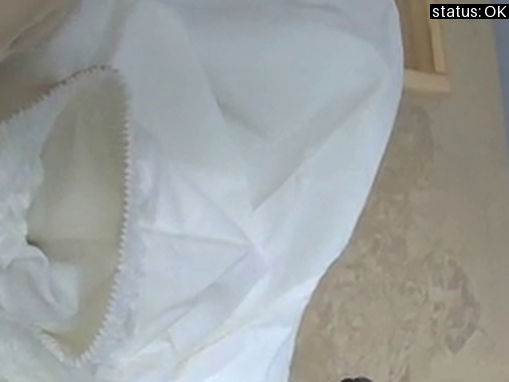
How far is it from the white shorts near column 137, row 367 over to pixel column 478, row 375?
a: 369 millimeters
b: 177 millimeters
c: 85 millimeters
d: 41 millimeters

a

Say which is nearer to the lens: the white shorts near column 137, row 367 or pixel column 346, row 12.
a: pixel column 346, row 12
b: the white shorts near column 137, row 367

b

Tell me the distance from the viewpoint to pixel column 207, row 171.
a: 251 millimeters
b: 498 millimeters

b

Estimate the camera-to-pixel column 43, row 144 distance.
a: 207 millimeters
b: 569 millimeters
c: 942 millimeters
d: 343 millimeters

d

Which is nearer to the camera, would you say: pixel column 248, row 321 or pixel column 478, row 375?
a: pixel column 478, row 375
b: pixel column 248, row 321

b

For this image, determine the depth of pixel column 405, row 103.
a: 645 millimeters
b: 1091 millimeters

a

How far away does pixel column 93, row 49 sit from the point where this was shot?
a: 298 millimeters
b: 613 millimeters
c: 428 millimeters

c

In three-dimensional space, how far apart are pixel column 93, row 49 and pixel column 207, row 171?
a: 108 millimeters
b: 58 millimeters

a

